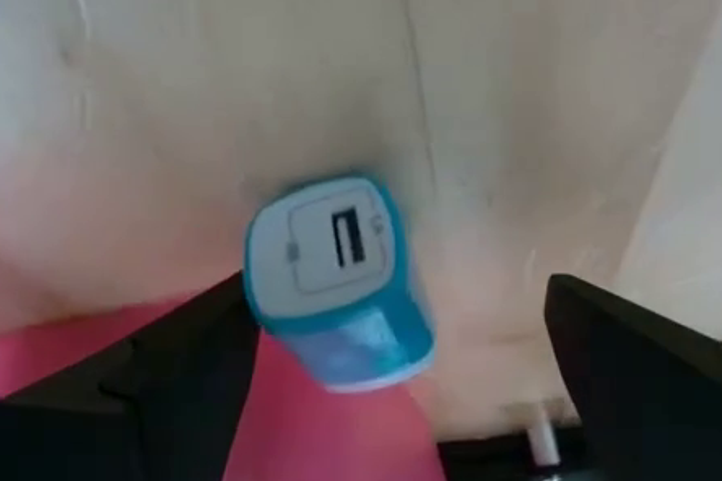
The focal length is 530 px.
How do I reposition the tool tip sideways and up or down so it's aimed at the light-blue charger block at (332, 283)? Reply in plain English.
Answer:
The end effector points straight at the light-blue charger block at (332, 283) after shifting 1.4cm to the left and 1.4cm up.
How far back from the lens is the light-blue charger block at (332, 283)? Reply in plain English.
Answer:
Looking through the camera, the light-blue charger block at (332, 283) is about 8.6cm away.
